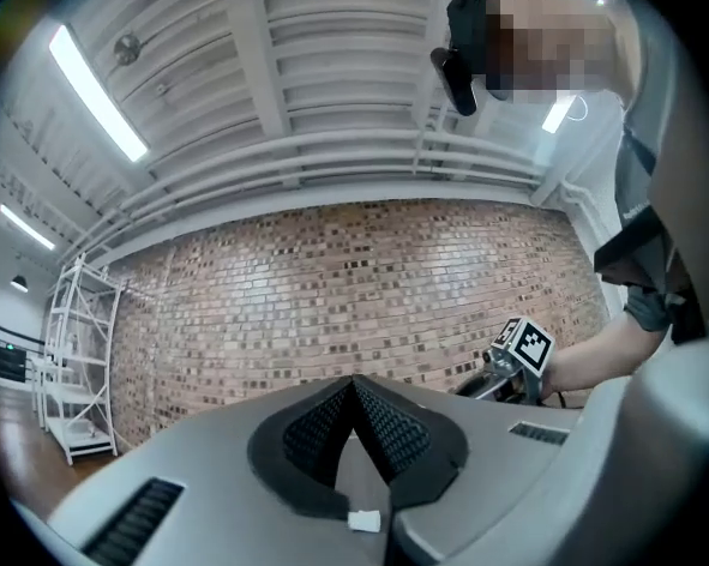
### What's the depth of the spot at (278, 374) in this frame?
0.993 meters

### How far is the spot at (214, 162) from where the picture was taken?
1.043 meters

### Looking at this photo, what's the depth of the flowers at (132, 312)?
The camera can't see the flowers from here.

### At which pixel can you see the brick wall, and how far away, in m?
(330, 277), 1.232 meters

